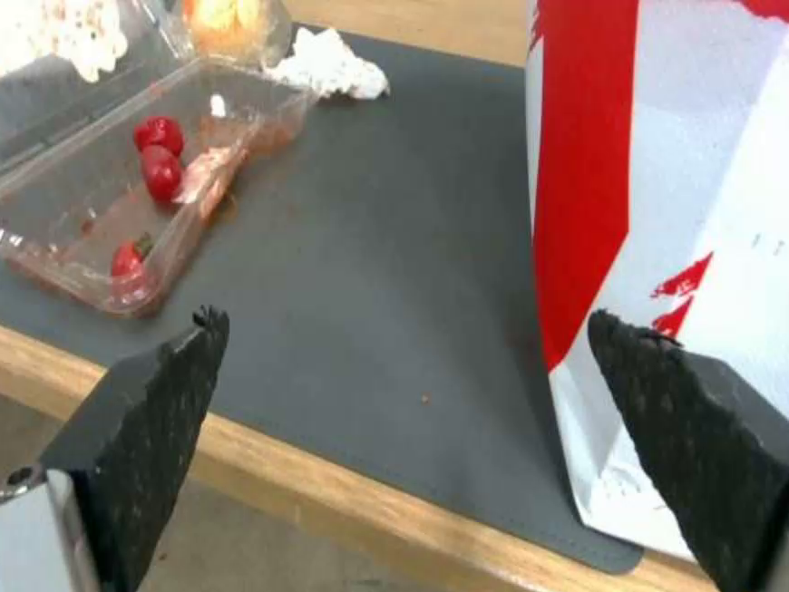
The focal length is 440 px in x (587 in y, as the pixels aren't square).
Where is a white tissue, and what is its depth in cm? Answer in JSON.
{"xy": [324, 64], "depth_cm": 36.5}
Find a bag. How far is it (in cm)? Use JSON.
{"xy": [668, 105], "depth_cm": 12.1}
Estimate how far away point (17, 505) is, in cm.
6.2
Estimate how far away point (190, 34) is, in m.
0.39
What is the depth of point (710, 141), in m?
0.11
